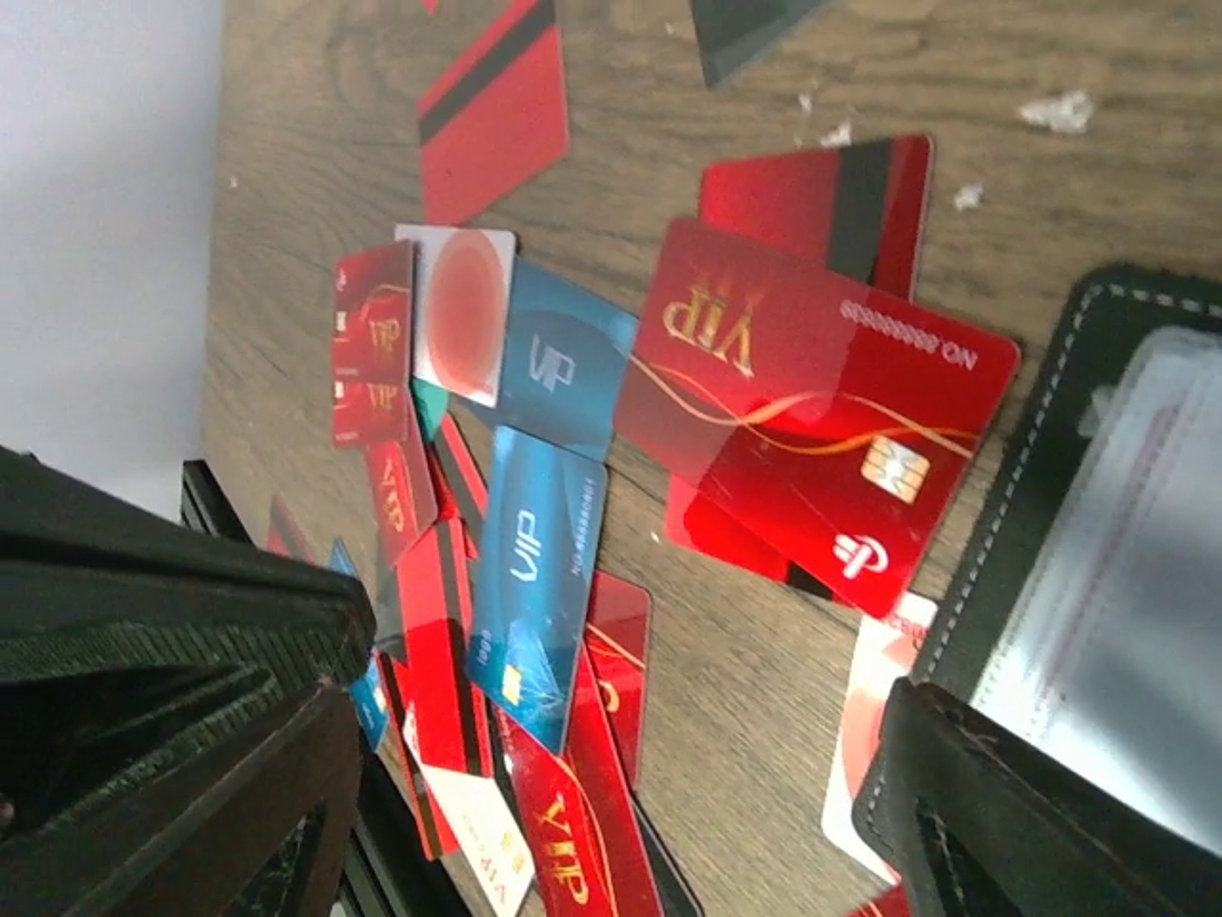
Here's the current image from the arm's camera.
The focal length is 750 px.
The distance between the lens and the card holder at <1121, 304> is 102 mm.
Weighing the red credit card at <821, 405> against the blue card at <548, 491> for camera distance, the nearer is the red credit card.
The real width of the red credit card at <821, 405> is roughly 54 mm.
